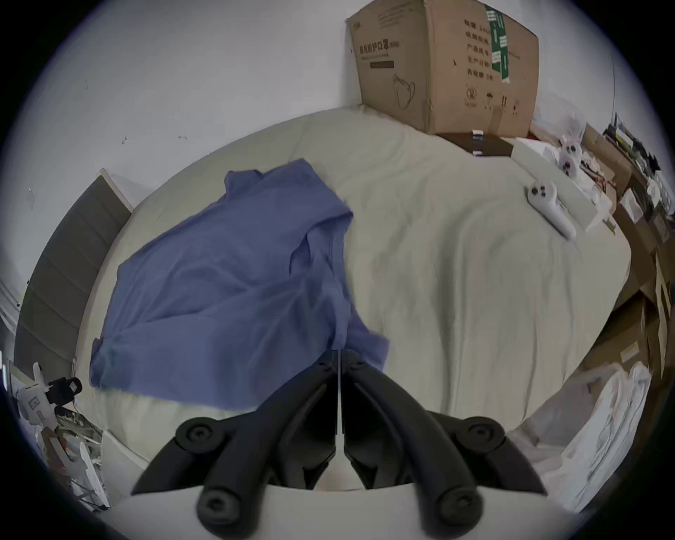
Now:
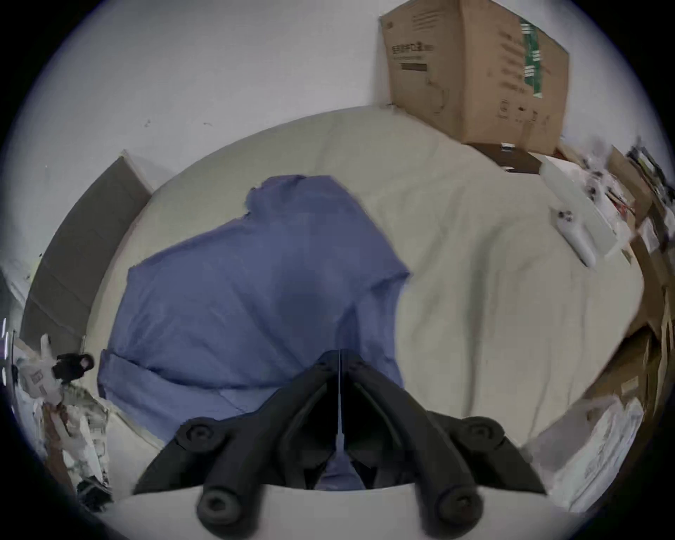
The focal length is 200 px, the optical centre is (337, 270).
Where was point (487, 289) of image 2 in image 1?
[457, 267]
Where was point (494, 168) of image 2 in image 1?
[463, 154]
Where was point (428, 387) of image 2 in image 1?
[402, 369]
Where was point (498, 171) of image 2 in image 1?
[467, 156]
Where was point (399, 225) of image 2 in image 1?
[365, 215]
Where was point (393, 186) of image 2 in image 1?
[359, 180]
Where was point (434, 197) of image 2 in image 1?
[400, 185]
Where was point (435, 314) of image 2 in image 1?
[403, 295]
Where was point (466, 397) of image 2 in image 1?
[444, 377]
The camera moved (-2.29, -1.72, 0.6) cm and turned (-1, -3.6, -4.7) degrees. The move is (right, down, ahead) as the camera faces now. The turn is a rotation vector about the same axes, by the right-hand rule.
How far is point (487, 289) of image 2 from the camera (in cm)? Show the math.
Match in image 1: (457, 267)
Lens distortion: too large to triangulate
Depth ≈ 19.0 cm
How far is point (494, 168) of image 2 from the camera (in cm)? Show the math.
Match in image 1: (463, 154)
Lens distortion: too large to triangulate
Depth ≈ 32.3 cm
